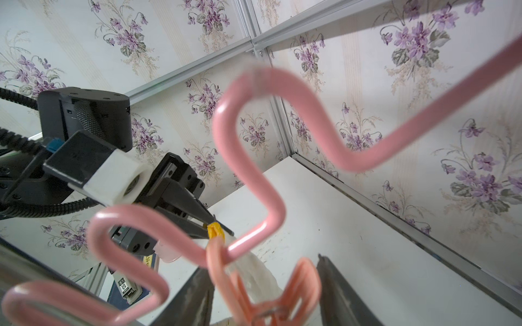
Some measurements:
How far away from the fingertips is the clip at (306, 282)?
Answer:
0.023 meters
